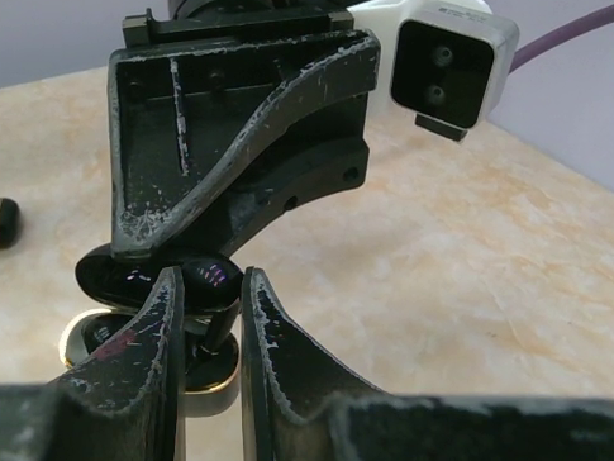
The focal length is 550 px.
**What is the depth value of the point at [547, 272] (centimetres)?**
49.9 cm

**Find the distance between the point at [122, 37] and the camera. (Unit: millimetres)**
733 mm

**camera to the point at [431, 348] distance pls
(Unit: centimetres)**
41.7 cm

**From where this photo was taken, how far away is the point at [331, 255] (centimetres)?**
47.6 cm

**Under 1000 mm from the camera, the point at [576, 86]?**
yes

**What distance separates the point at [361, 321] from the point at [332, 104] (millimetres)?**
238 mm

